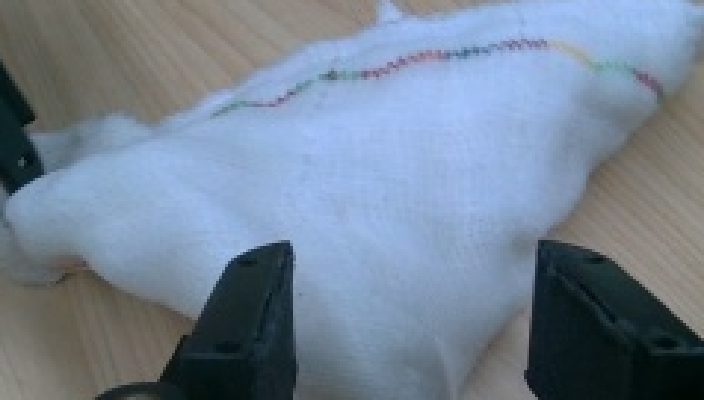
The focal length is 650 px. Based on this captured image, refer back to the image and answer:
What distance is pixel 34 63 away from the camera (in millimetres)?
213

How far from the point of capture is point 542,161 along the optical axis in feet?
0.527

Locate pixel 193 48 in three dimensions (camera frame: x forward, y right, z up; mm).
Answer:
(224, -54, 51)

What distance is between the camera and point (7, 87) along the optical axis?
0.483 ft

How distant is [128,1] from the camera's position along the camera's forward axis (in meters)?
0.236

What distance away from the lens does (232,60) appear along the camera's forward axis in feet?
0.727

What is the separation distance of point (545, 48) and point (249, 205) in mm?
95

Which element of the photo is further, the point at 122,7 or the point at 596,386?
the point at 122,7

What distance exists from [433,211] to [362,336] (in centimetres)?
3.7

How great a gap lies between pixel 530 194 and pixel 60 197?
103 millimetres

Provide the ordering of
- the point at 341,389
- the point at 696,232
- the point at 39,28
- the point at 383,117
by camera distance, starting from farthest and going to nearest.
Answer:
the point at 39,28 > the point at 696,232 > the point at 383,117 > the point at 341,389

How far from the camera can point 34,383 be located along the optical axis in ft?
0.492

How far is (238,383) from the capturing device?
6.6 centimetres

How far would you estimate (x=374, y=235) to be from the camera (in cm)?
13.0

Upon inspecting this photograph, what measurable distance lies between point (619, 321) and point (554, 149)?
0.099 m

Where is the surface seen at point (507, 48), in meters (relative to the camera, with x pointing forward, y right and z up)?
(0.175, 0.042, 0.040)

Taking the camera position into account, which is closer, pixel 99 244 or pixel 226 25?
pixel 99 244

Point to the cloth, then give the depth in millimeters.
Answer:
(386, 232), 132 millimeters
